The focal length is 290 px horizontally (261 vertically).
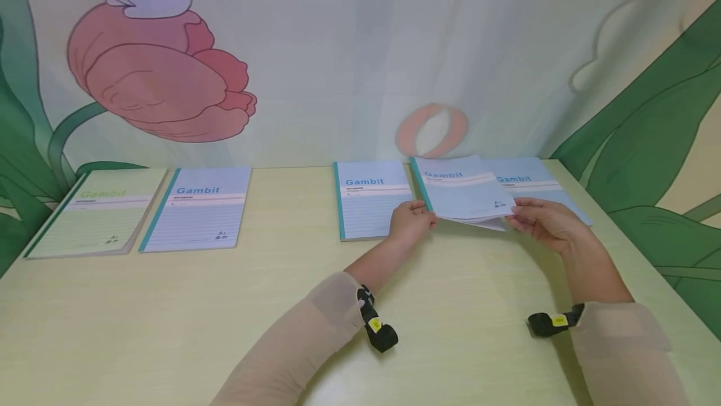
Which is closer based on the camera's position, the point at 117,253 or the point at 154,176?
the point at 117,253

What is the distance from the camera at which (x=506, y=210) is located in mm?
463

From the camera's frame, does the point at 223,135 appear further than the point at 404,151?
No

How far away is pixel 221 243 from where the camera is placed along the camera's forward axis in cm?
47.2

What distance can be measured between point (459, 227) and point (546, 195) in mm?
207

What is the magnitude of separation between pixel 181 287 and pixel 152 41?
0.38 meters

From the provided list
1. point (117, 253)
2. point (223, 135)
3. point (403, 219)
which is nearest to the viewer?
point (403, 219)

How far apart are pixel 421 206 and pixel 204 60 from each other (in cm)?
39.9

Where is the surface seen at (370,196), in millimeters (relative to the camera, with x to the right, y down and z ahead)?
(18, -16, 544)

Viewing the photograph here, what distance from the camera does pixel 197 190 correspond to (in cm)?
54.3

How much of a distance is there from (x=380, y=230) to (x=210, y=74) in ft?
1.22

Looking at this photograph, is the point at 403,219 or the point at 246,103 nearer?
the point at 403,219

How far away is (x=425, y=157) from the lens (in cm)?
61.8

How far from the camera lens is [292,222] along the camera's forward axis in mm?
508

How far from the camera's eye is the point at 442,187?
52.0 cm

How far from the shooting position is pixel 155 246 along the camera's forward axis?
45.9 cm

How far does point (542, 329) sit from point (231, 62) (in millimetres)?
586

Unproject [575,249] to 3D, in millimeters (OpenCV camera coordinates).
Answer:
(287, 68, 389)

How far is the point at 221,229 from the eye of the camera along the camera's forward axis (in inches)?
19.20

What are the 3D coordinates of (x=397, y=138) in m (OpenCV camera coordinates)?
(0.073, -0.142, 0.574)

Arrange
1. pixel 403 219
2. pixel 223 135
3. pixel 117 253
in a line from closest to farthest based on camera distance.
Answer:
pixel 403 219
pixel 117 253
pixel 223 135

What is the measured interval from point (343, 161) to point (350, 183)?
0.265 feet

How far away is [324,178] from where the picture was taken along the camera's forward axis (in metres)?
0.59
